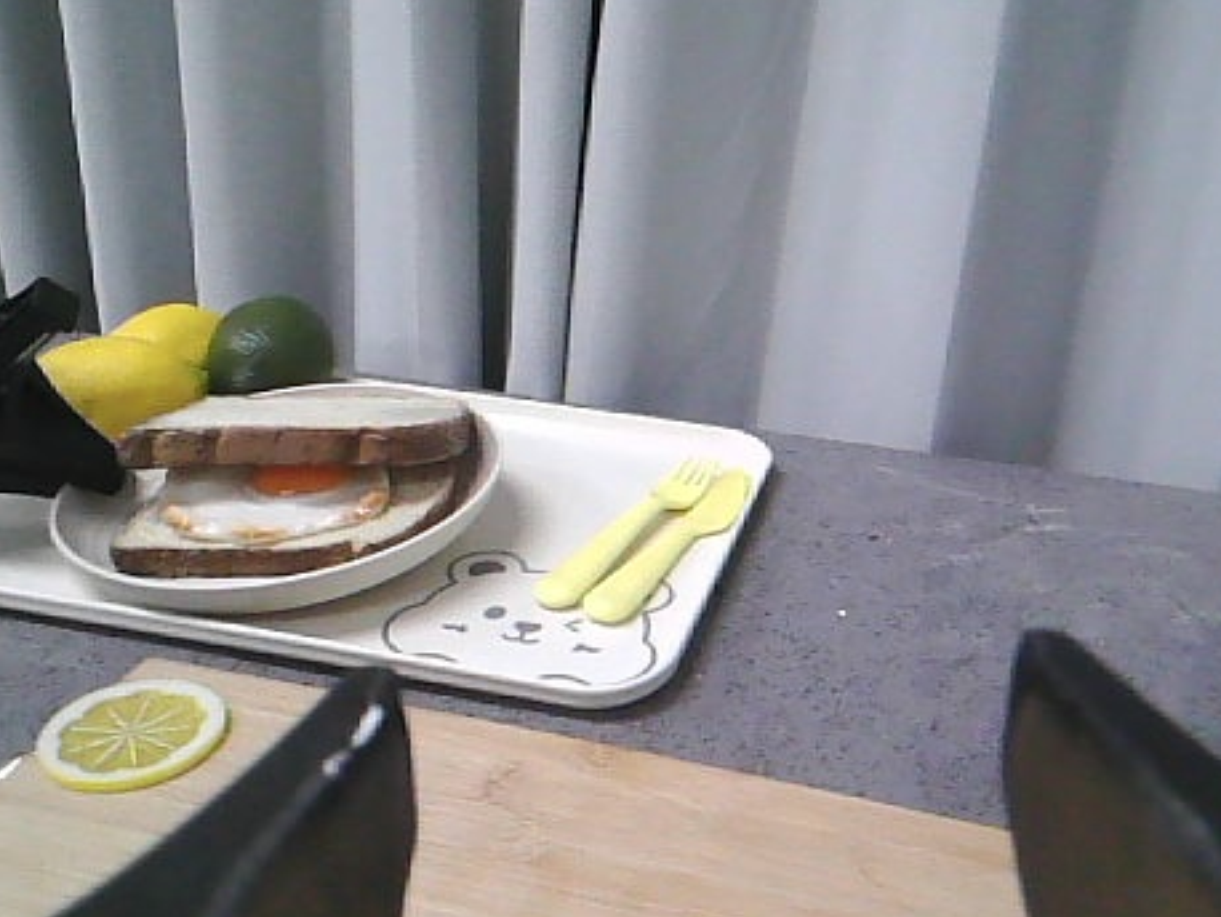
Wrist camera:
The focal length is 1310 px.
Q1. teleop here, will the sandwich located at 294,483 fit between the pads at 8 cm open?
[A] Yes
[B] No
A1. B

